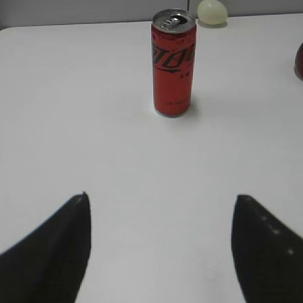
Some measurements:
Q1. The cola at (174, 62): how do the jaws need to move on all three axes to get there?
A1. right 0.020 metres; up 0.012 metres; forward 0.302 metres

